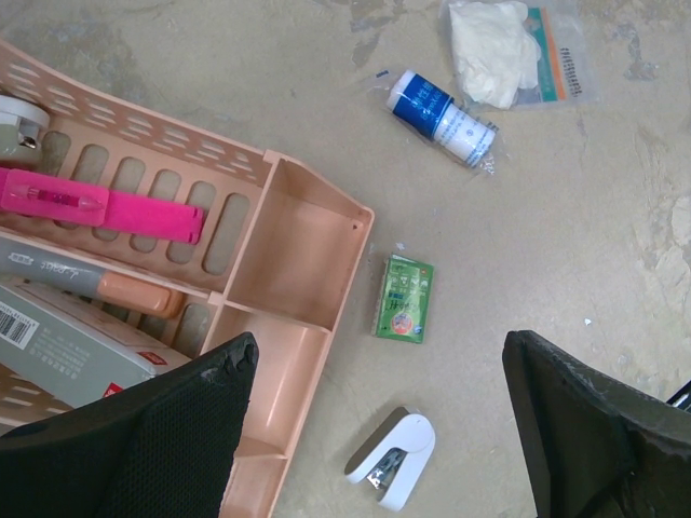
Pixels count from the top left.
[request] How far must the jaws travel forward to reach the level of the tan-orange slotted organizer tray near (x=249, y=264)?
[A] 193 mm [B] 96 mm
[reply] [B] 96 mm
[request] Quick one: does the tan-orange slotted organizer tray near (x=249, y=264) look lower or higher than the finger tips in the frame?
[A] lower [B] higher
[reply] [B] higher
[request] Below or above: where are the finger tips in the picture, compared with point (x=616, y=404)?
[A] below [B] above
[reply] [B] above
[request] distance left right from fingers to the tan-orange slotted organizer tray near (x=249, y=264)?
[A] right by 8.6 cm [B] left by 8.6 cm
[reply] [B] left by 8.6 cm
